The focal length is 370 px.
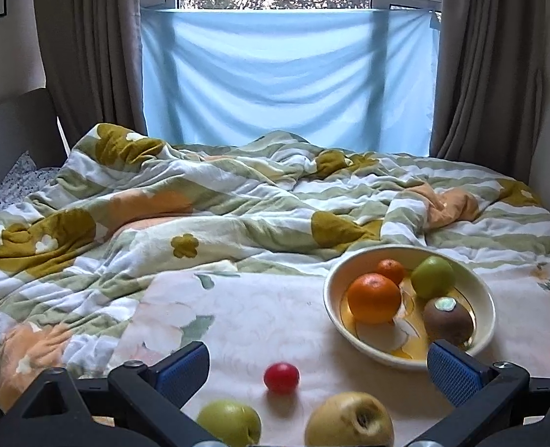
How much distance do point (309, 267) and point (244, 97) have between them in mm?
1007

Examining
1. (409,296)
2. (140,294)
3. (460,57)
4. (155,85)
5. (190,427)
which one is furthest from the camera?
(155,85)

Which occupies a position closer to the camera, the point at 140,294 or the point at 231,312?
the point at 231,312

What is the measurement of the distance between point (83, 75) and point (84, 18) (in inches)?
9.67

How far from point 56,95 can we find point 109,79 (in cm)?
28.9

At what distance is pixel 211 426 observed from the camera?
0.23 metres

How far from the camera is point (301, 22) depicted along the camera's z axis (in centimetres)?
133.0

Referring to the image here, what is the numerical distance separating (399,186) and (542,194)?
0.66m

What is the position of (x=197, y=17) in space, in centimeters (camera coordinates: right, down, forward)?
(-34.8, -87.1, 134.5)

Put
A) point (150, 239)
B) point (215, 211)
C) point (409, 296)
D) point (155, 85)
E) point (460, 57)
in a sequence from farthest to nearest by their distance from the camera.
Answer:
point (155, 85)
point (460, 57)
point (215, 211)
point (150, 239)
point (409, 296)

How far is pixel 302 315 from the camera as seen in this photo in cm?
39.2

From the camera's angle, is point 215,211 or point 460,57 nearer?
point 215,211

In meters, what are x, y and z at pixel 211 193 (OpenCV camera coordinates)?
(-0.170, -0.082, 0.973)

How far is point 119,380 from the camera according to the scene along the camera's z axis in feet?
0.28

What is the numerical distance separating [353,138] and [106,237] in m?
1.09

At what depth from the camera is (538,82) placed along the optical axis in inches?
41.34

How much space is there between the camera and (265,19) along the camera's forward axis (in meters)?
1.34

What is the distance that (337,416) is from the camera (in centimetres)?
22.3

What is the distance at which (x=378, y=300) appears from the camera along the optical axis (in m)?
0.35

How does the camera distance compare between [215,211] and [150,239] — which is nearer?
[150,239]

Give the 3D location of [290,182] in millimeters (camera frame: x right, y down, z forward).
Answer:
(45, -126, 1119)

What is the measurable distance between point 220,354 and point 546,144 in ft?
4.51

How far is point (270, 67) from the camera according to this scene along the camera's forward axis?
143.9 cm
